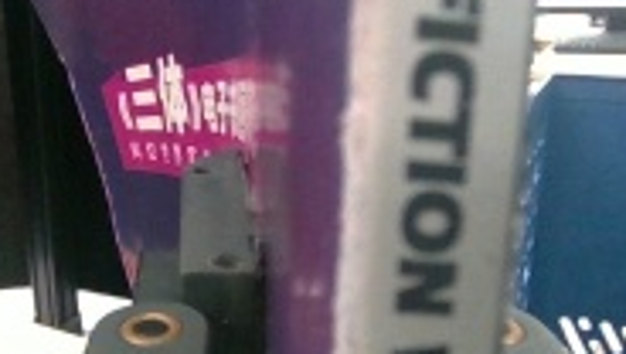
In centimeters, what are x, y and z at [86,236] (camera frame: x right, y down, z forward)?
(-53.1, 14.0, 168.4)

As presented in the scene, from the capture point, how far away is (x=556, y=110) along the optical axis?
1.294ft

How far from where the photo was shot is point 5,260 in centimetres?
166.9

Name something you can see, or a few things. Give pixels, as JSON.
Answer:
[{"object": "book", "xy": [375, 100]}]

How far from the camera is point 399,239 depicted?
0.044 metres

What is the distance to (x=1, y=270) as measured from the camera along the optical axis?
1.671 metres

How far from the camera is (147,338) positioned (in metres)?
0.071

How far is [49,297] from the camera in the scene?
5.531 ft

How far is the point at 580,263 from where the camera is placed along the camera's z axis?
415 mm

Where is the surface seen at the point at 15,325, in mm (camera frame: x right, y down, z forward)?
(-288, 144, 686)

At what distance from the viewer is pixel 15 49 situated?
5.076ft
